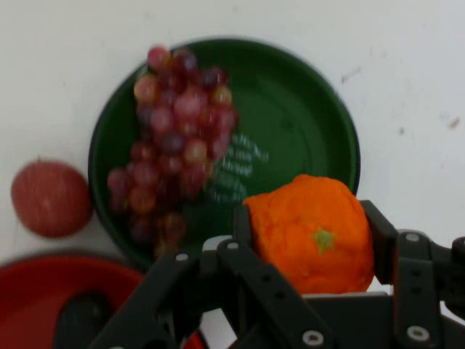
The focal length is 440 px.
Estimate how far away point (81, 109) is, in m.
0.39
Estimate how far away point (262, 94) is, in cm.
37.4
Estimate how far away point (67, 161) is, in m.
0.37
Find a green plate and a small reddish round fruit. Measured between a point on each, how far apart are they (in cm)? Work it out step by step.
Green plate: at (296, 130), depth ≈ 36.5 cm
Small reddish round fruit: at (51, 198), depth ≈ 32.0 cm
Offset in the image plane ≈ 19.1 cm
Depth offset = 36.5 - 32.0 = 4.5 cm
Straight-line distance = √(offset in the image plane² + depth offset²) = √(19.1² + 4.5²) = 19.6 cm
